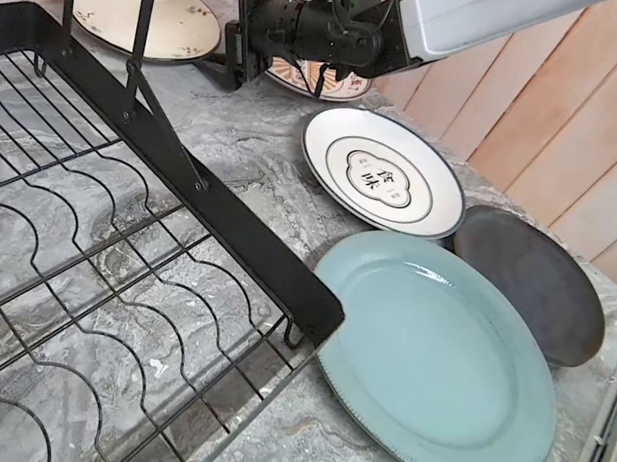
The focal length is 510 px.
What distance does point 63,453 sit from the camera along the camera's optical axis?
0.293 meters

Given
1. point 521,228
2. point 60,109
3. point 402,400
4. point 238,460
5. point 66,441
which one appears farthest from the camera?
point 521,228

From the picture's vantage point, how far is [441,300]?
1.663ft

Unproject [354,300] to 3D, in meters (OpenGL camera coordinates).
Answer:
(0.035, -0.057, -0.462)

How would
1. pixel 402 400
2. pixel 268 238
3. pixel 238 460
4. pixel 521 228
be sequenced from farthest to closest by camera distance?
pixel 521 228
pixel 402 400
pixel 268 238
pixel 238 460

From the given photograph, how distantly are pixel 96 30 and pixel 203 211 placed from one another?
0.296 meters

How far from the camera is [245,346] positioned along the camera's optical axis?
1.305 ft

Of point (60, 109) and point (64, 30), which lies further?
point (60, 109)

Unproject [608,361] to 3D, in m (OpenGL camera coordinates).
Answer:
(0.297, -0.125, -0.581)

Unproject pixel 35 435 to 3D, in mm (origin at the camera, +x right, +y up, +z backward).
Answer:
(-170, -119, -291)

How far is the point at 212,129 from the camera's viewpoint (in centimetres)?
55.1

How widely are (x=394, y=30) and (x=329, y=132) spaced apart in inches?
6.73

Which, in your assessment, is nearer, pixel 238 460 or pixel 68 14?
pixel 238 460

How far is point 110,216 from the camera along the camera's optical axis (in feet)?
1.374

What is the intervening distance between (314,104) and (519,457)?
42.7 centimetres

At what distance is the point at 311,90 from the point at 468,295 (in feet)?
1.040

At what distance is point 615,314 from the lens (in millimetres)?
638

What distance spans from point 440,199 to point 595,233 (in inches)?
10.21

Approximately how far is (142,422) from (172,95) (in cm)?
35.6

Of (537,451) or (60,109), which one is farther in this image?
(60,109)

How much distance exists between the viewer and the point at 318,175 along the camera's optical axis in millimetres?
538

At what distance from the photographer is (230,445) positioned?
0.345 m

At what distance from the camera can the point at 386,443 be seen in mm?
375
